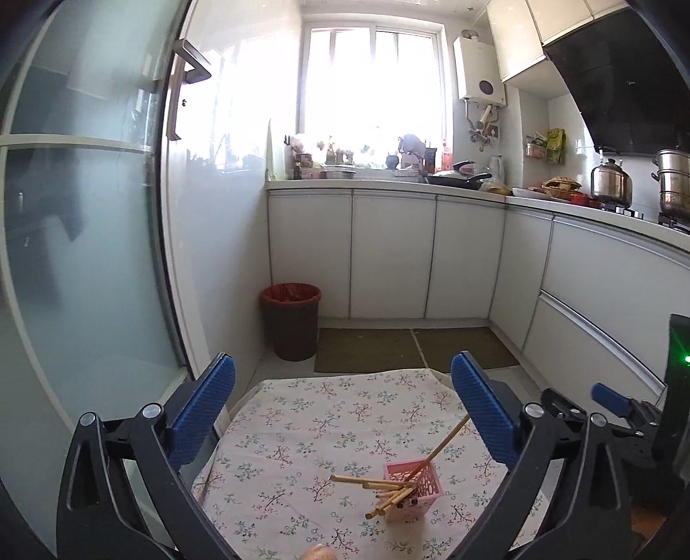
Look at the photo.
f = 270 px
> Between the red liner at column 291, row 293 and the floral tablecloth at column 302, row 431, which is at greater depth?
Looks like the red liner.
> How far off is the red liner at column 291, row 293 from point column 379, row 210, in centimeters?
Roughly 57.3 centimeters.
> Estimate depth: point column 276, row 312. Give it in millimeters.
Point column 276, row 312 sits about 1081 millimeters away.
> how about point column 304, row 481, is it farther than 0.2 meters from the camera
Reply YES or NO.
YES
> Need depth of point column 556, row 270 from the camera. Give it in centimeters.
It's about 81.1 centimeters away.
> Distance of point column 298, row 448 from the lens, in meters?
0.457 meters from the camera.
